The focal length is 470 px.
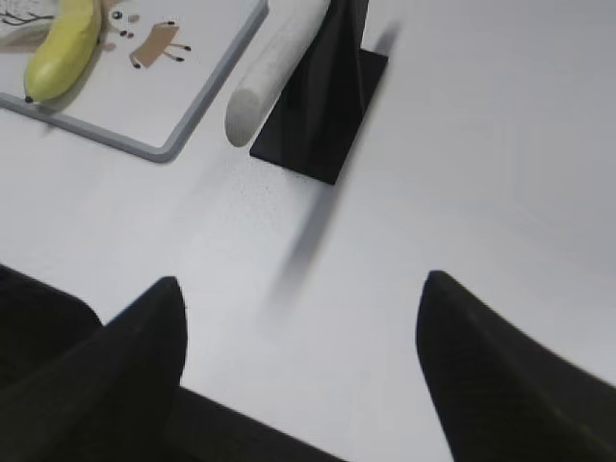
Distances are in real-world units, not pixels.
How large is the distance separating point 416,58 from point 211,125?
0.21 m

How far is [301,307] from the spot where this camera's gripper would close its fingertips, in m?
0.23

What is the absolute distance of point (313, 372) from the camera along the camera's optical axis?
12.63 inches

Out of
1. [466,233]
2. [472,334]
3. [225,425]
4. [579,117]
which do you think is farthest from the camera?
[579,117]

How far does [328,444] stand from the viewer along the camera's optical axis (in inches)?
11.79

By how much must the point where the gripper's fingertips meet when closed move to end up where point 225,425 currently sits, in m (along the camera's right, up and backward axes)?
(-0.052, -0.109, -0.179)

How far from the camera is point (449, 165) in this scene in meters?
0.41

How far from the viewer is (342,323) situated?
338 millimetres

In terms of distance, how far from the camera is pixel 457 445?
100 mm

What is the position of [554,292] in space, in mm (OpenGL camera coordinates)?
(183, -59, -356)

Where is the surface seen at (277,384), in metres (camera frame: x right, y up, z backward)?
(-0.022, -0.114, -0.316)

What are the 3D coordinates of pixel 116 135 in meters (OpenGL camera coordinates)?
(-0.163, 0.066, -0.401)

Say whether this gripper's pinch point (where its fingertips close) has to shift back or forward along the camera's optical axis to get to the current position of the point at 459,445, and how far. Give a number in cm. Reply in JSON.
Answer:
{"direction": "back", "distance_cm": 2.2}

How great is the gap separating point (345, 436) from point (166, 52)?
1.197 feet

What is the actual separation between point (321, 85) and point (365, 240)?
4.82 inches

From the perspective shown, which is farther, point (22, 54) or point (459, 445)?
point (22, 54)

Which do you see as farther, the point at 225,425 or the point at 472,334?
the point at 225,425

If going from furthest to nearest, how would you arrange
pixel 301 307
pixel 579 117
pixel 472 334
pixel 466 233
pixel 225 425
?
pixel 579 117 → pixel 466 233 → pixel 301 307 → pixel 225 425 → pixel 472 334

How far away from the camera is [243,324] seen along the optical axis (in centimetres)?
33.4

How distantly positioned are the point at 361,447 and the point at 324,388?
4.1 centimetres

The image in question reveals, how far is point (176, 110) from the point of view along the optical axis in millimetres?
418

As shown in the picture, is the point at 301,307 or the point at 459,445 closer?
the point at 459,445

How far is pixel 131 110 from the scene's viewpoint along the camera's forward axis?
0.42 m

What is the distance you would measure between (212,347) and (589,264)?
0.29 meters

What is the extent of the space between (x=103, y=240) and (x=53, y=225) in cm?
4.1

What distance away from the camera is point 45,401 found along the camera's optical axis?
0.07 meters

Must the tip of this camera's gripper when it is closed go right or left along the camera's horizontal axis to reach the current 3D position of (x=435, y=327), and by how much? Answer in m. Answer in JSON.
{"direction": "right", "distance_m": 0.030}
